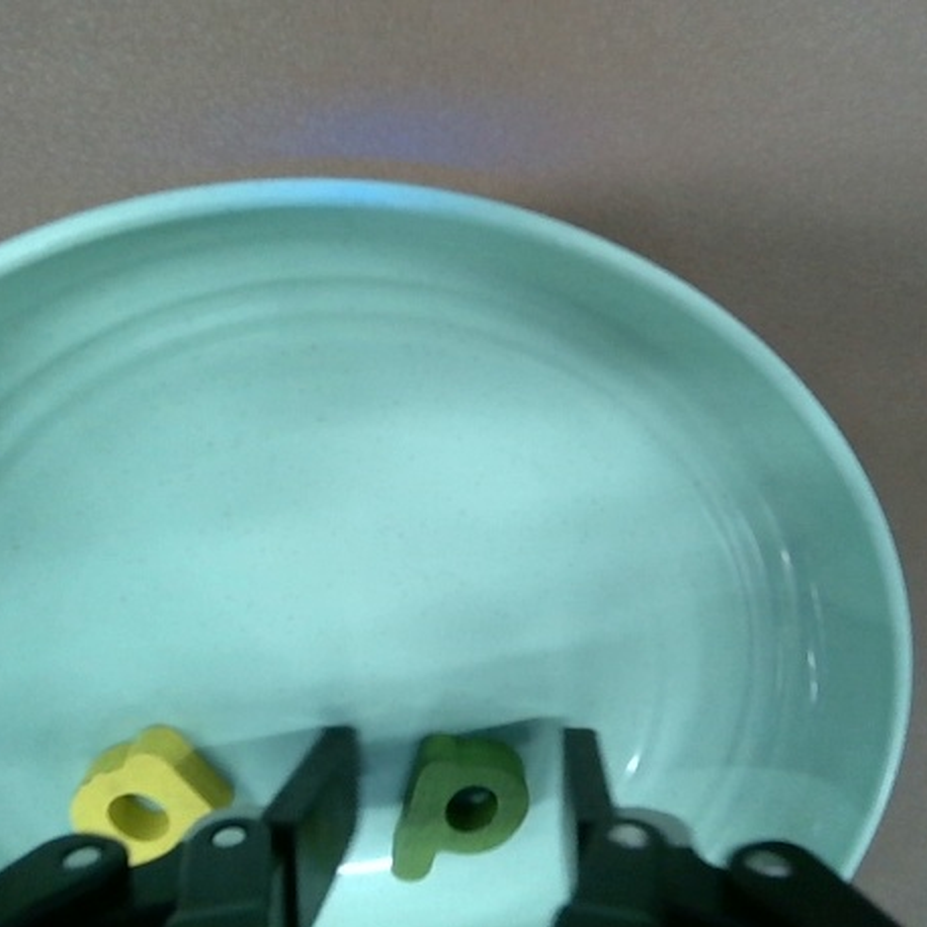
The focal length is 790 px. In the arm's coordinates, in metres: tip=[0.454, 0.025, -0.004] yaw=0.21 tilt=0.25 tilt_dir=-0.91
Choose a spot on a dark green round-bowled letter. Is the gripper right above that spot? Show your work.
Dark green round-bowled letter: pixel (466, 810)
Going straight down, the gripper lands at: (459, 774)
Gap right in the picture ≈ 0.001 m
Gap up in the picture ≈ -0.005 m
Picture right, in the arm's axes = (cos(yaw), sin(yaw)) = (cos(0.21), sin(0.21)) = (0.978, 0.208)
Picture up, in the arm's axes = (-sin(yaw), cos(yaw)) = (-0.208, 0.978)
Move = gap right × picture right + gap up × picture up = 0.001 × (0.978, 0.208) + (-0.005) × (-0.208, 0.978) = (0.002, -0.005) m
Goal = tip + move = (0.454, 0.025) + (0.002, -0.005) = (0.456, 0.020) m
Length of the move = √(0.002² + (-0.005)²) = 0.005 m
Lined up (within 0.02 m)? 0.005 < 0.02, so yes
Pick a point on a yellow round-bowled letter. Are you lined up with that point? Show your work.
Yellow round-bowled letter: pixel (152, 790)
Going straight down, the gripper lands at: (459, 774)
Gap right in the picture ≈ -0.059 m
Gap up in the picture ≈ 0.006 m (as if seen from straight overhead; perspective puts the point's pixel below the landing spot)
Picture right, in the arm's axes = (cos(yaw), sin(yaw)) = (cos(0.21), sin(0.21)) = (0.978, 0.208)
Picture up, in the arm's axes = (-sin(yaw), cos(yaw)) = (-0.208, 0.978)
Move = gap right × picture right + gap up × picture up = -0.059 × (0.978, 0.208) + 0.006 × (-0.208, 0.978) = (-0.059, -0.006) m
Goal = tip + move = (0.454, 0.025) + (-0.059, -0.006) = (0.395, 0.019) m
Length of the move = √((-0.059)² + (-0.006)²) = 0.059 m
Lined up (within 0.02 m)? 0.059 ≥ 0.02, so no
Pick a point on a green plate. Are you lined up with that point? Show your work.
Green plate: pixel (365, 446)
Going straight down, the gripper lands at: (459, 774)
Gap right in the picture ≈ -0.013 m
Gap up in the picture ≈ 0.074 m
Picture right, in the arm's axes = (cos(yaw), sin(yaw)) = (cos(0.21), sin(0.21)) = (0.978, 0.208)
Picture up, in the arm's axes = (-sin(yaw), cos(yaw)) = (-0.208, 0.978)
Move = gap right × picture right + gap up × picture up = -0.013 × (0.978, 0.208) + 0.074 × (-0.208, 0.978) = (-0.028, 0.070) m
Goal = tip + move = (0.454, 0.025) + (-0.028, 0.070) = (0.426, 0.095) m
Length of the move = √((-0.028)² + 0.070²) = 0.075 m
Lined up (within 0.02 m)? 0.075 ≥ 0.02, so no
